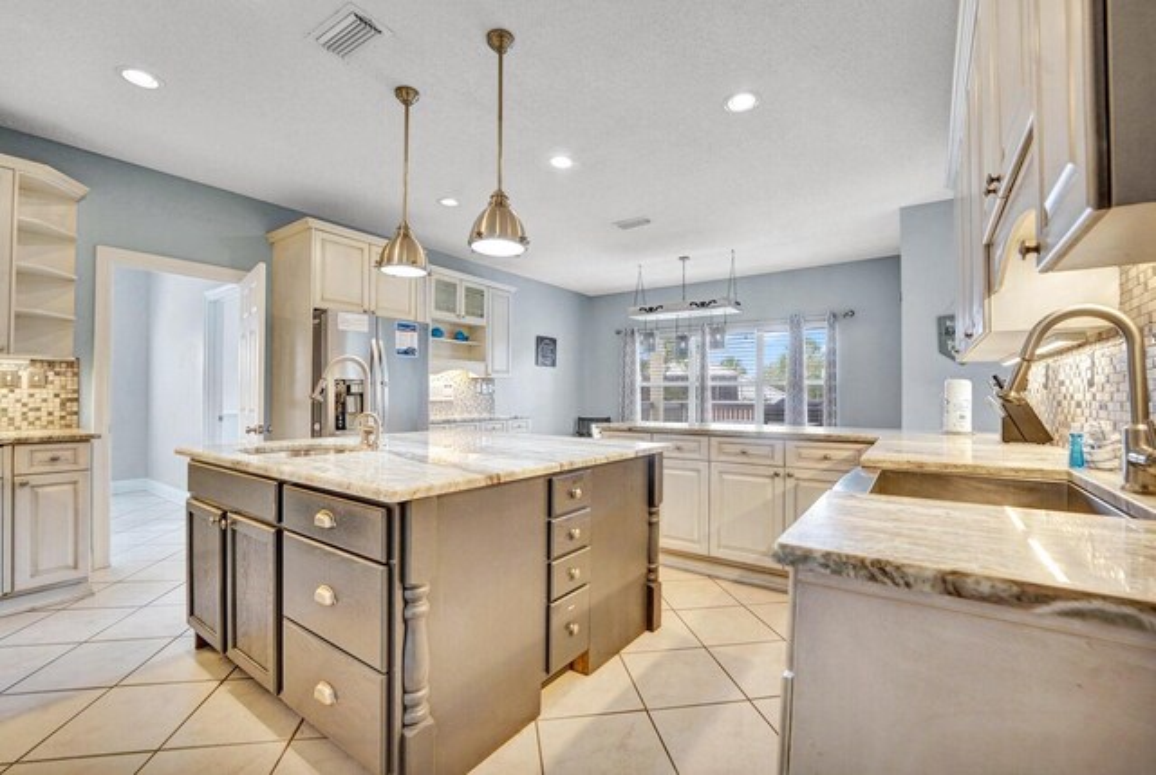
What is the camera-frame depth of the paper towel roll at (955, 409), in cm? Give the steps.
Edges: (957, 378), (957, 434)
Actual span across the view ≈ 30.0 cm
Span in pixels = 434 - 378 = 56 px
Focal length ≈ 530 px
Depth = focal length · actual span / span in pixels = 530 · 30.0 / 56 = 283.9 cm
